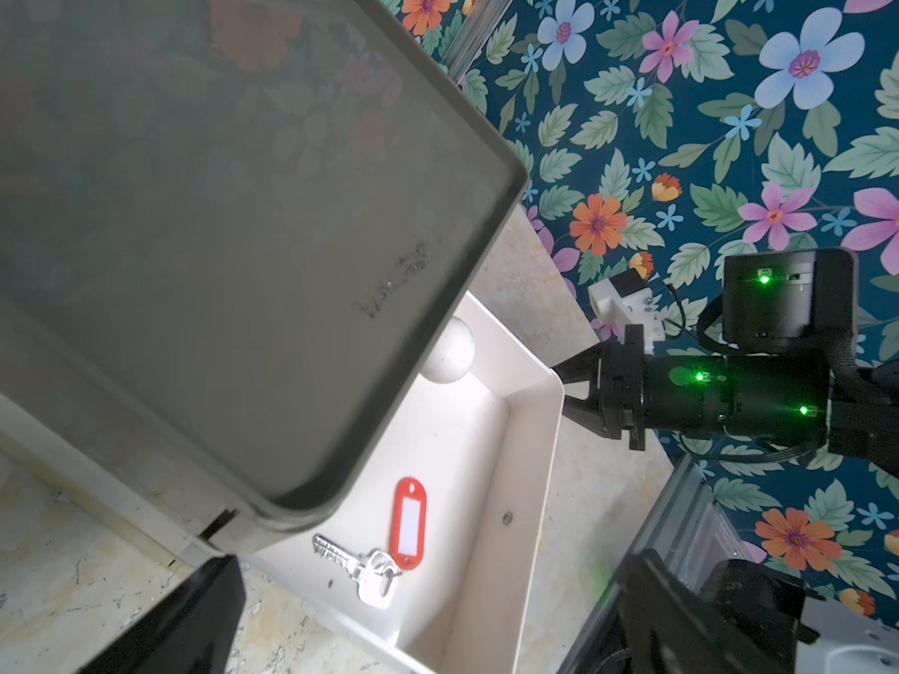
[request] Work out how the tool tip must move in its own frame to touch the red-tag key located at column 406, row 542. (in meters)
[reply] left: 0.019 meters; down: 0.116 meters; forward: 0.102 meters
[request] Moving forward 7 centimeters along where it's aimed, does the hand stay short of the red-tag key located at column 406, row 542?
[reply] yep
